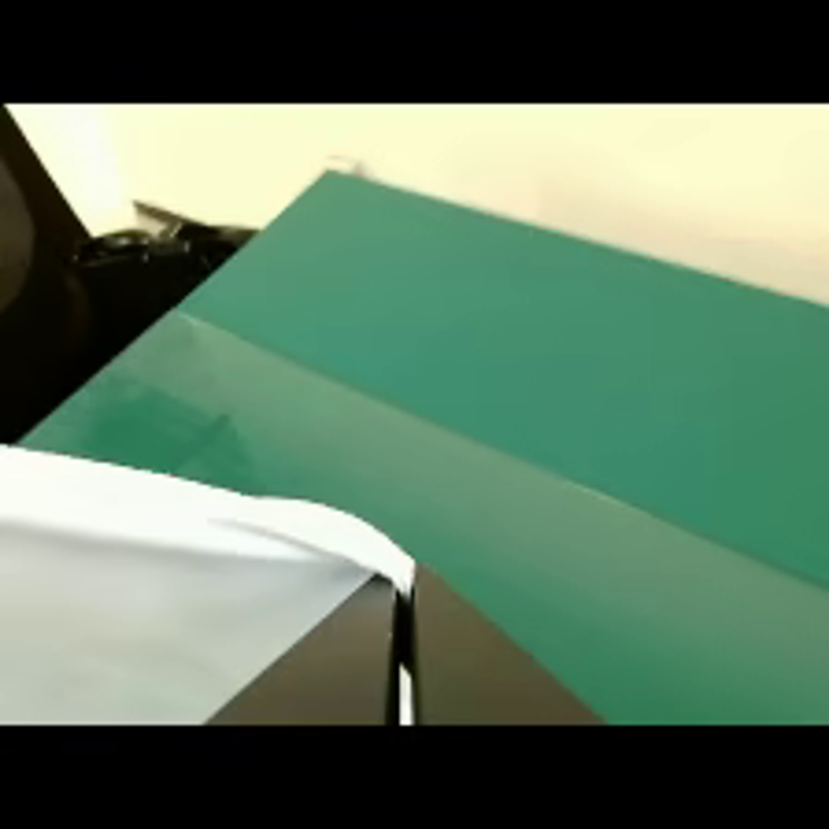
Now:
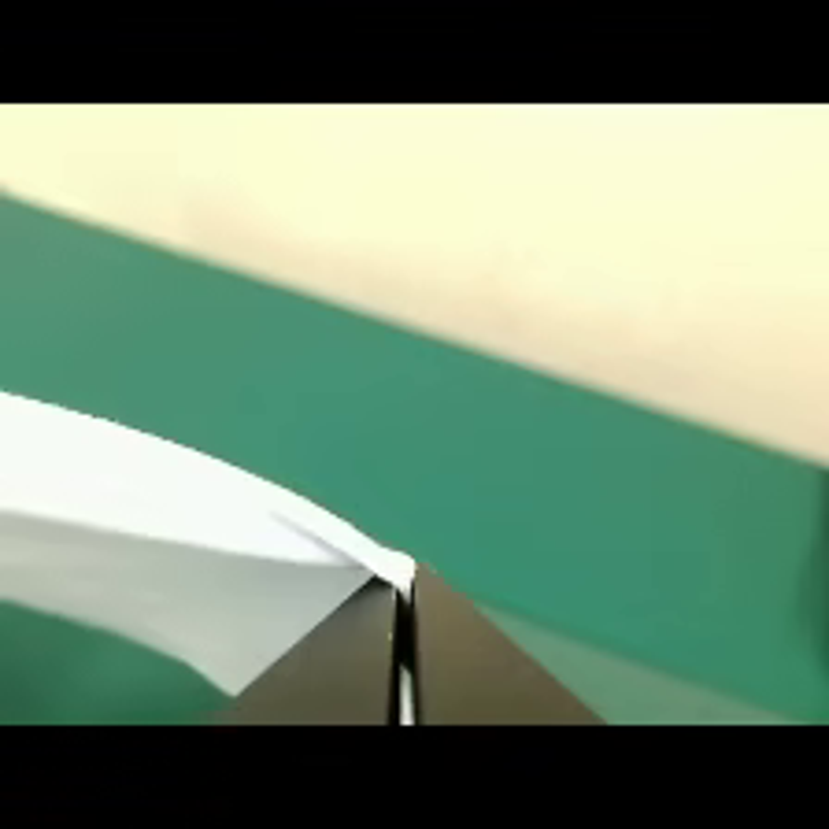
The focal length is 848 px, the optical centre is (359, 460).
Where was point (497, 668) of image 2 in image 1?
on the gripper
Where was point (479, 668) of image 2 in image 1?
on the gripper
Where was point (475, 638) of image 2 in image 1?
on the gripper
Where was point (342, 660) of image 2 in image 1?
on the gripper
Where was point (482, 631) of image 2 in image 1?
on the gripper
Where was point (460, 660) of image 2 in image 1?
on the gripper
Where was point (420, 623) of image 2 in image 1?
on the gripper
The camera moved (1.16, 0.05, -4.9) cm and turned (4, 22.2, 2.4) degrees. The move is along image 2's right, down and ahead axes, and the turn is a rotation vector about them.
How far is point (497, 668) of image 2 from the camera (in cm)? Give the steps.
Same point in image 1: it moves with the camera, so can't triangulate
Depth by eye ≈ 11.8 cm
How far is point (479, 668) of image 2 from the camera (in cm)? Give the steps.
Same point in image 1: it moves with the camera, so can't triangulate
Depth by eye ≈ 11.8 cm
